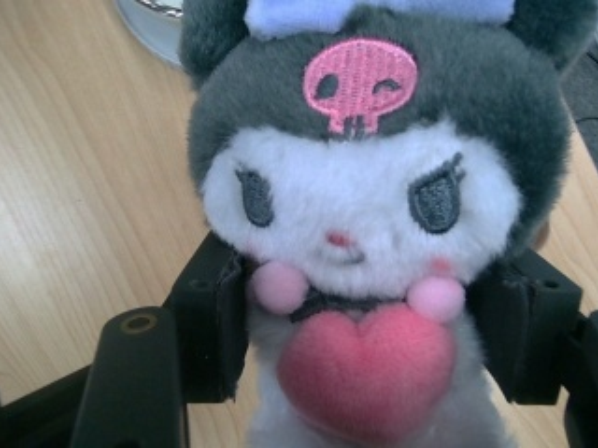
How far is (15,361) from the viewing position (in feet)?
1.020

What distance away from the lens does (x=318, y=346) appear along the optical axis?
74 mm

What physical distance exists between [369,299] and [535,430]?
343mm

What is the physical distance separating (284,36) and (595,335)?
2.80 inches

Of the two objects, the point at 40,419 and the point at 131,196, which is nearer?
the point at 40,419

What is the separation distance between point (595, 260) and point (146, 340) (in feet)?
1.259

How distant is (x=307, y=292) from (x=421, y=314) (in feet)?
0.074

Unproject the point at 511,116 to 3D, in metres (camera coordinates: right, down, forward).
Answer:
(0.036, -0.018, 0.066)

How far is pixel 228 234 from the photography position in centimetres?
8.3

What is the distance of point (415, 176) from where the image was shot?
0.227 feet

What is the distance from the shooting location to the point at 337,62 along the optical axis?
0.221 feet

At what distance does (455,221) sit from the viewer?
0.235 feet

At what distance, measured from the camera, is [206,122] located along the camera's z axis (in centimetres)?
7.7

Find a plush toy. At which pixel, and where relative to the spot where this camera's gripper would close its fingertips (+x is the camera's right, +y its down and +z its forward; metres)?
[357, 213], offset (-0.004, -0.008, -0.040)

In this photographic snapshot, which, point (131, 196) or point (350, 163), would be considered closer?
point (350, 163)

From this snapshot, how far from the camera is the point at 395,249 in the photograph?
7.4 centimetres

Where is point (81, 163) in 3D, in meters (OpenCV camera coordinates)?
(-0.165, -0.046, 0.316)
